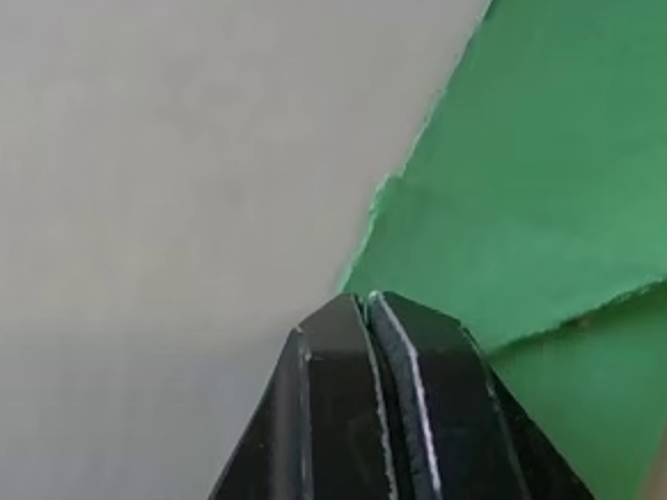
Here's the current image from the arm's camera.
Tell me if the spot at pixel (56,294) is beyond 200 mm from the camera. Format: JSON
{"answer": false}

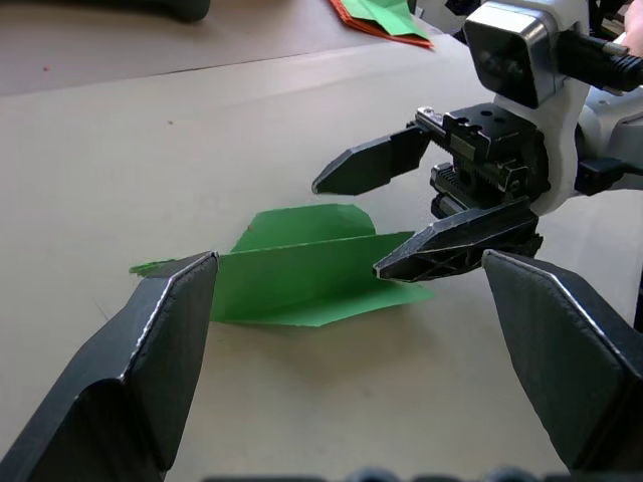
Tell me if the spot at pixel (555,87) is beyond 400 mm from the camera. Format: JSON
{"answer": false}

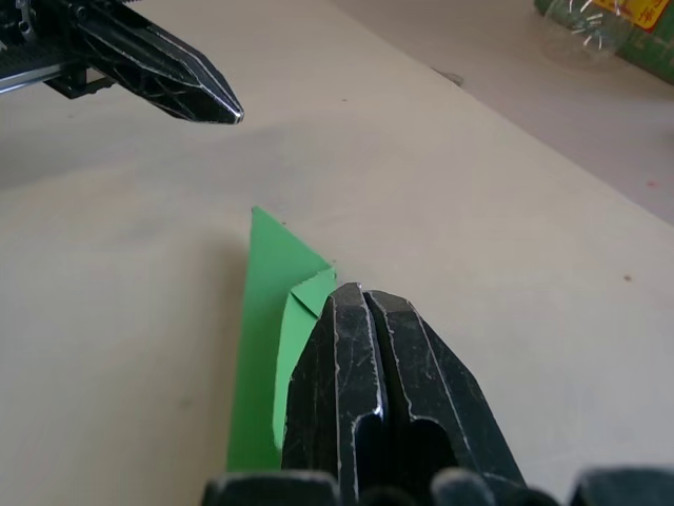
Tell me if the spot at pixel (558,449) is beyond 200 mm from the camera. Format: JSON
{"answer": false}

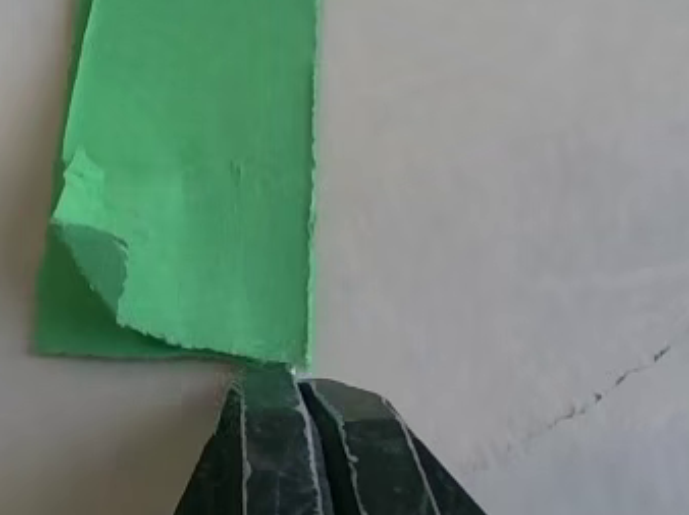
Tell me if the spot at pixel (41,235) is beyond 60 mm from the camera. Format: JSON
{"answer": true}

